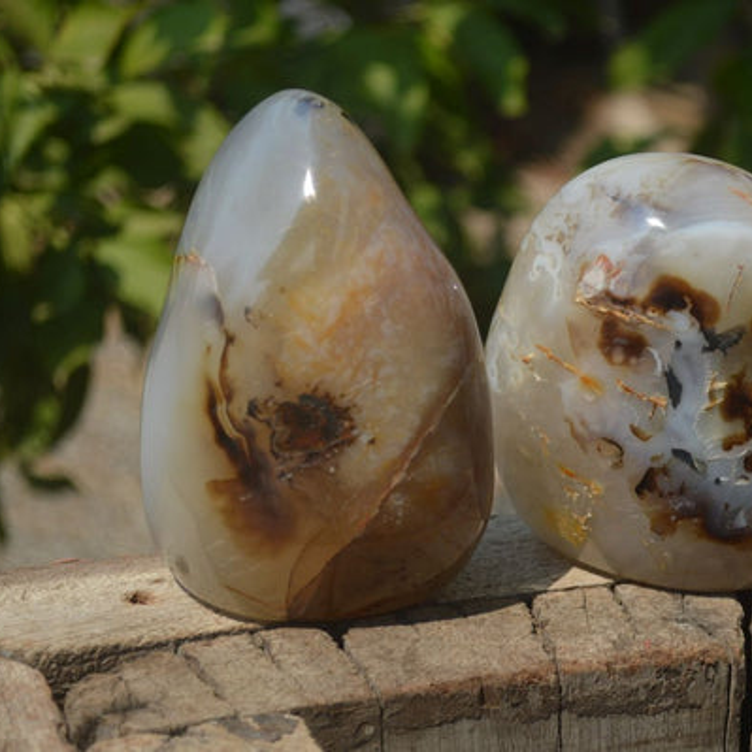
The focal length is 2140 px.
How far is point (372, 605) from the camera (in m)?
0.479
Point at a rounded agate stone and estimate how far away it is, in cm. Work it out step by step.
Location: (311, 385)
Opposite edges: (296, 91), (326, 619)
Size in the image = √((326 - 296)² + (619 - 91)²) = 529 px
Actual size ≈ 11.3 cm
Distance = focal length × actual size / size in the image = 2140 × 11.3 / 529 = 45.7 cm
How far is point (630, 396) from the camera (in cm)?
47.7
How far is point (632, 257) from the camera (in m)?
0.475
